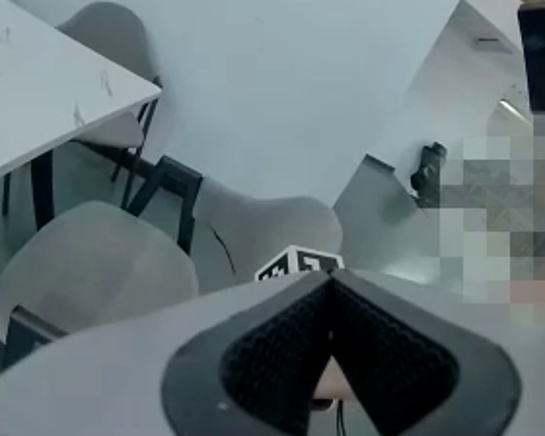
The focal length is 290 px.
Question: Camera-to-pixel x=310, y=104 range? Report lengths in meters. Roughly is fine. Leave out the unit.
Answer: 1.3

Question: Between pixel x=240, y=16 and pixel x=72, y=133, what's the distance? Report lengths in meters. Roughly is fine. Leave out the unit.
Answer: 1.0

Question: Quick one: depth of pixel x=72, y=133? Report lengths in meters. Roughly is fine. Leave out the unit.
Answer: 0.4

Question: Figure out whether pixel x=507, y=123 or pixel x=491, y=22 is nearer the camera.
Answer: pixel x=491, y=22

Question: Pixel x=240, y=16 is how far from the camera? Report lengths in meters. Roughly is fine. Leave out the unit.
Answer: 1.1

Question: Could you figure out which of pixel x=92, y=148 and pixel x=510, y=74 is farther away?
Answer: pixel x=510, y=74

